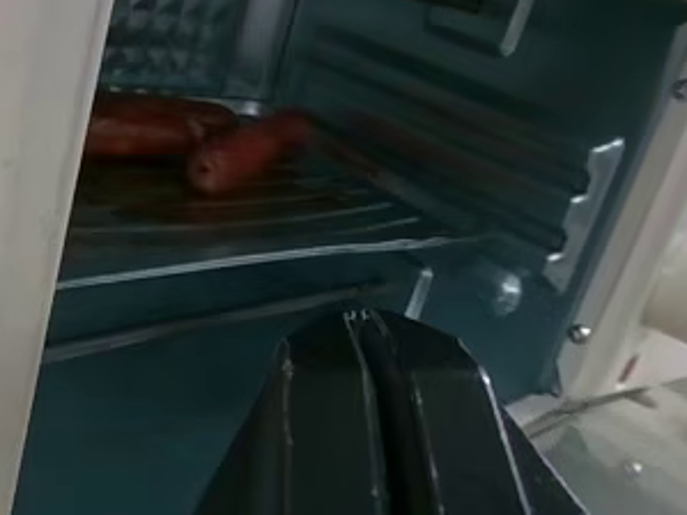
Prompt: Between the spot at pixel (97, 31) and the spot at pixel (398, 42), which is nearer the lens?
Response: the spot at pixel (97, 31)

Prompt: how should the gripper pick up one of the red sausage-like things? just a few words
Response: gently, around the middle

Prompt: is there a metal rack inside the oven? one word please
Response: yes

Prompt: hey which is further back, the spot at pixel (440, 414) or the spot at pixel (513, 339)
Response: The spot at pixel (513, 339) is further.

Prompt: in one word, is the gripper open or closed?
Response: closed

